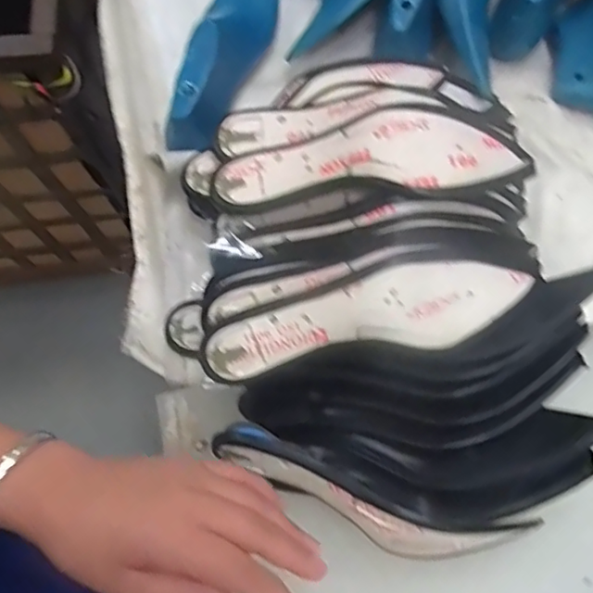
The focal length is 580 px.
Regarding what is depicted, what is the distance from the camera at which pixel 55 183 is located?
0.910m

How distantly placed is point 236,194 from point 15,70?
16.23 inches

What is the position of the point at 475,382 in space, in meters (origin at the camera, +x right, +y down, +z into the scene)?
(0.124, 0.060, 0.402)

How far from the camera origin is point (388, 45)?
56.1 centimetres

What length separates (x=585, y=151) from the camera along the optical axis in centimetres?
55.1

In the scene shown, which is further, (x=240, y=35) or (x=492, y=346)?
(x=240, y=35)

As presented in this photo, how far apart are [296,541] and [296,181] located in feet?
0.824

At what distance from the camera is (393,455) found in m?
0.414

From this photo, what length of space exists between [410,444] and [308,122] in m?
0.254

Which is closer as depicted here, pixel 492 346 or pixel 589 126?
pixel 492 346

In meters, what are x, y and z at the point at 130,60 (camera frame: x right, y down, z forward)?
(-0.172, -0.243, 0.597)

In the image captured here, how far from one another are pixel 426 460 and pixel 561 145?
0.339m

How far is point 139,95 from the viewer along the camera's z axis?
1.917 ft

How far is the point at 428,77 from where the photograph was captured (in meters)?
0.514

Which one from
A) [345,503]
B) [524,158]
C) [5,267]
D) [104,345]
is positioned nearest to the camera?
[345,503]

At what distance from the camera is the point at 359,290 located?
38.5cm

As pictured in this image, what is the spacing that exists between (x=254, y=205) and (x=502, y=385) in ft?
0.740

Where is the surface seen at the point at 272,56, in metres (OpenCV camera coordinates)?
(-0.024, -0.249, 0.598)

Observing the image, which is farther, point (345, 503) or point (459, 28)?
point (459, 28)

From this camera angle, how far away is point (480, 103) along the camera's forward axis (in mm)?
559

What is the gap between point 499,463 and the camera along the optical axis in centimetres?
40.4

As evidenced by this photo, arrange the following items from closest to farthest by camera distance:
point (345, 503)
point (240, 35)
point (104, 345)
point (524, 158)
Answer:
1. point (345, 503)
2. point (524, 158)
3. point (240, 35)
4. point (104, 345)

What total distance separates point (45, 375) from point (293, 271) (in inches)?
51.78
